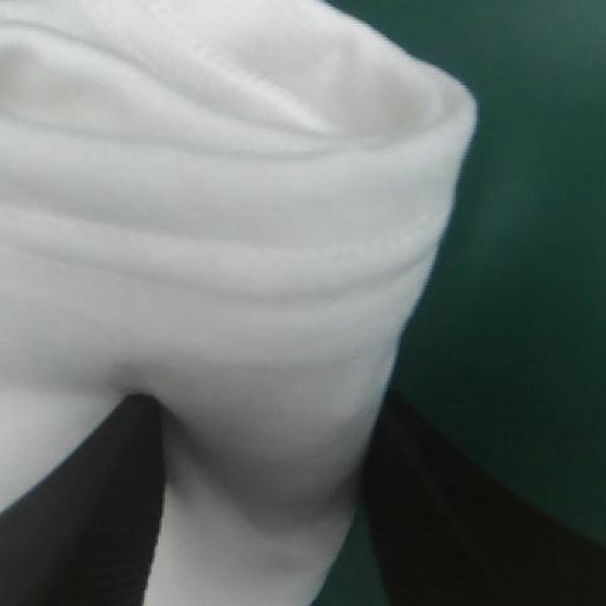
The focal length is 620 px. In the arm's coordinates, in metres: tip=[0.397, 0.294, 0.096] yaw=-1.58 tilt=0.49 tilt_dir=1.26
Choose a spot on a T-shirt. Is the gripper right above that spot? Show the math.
T-shirt: pixel (163, 253)
Spot straight below the gripper: (257, 437)
Error right in the image ≈ -0.012 m
Error up in the image ≈ 0.037 m
Image right, in the arm's axes = (cos(yaw), sin(yaw)) = (cos(-1.58), sin(-1.58)) = (-0.009, -1.000)
Image up, in the arm's axes = (-sin(yaw), cos(yaw)) = (1.000, -0.009)
Move = error right × image right + error up × image up = -0.012 × (-0.009, -1.000) + 0.037 × (1.000, -0.009) = (0.037, 0.012) m
New position = tip + move = (0.397, 0.294) + (0.037, 0.012) = (0.434, 0.306) m
Distance to move = √(0.037² + 0.012²) = 0.039 m
Lined up (within 0.02 m)? 0.039 ≥ 0.02, so no
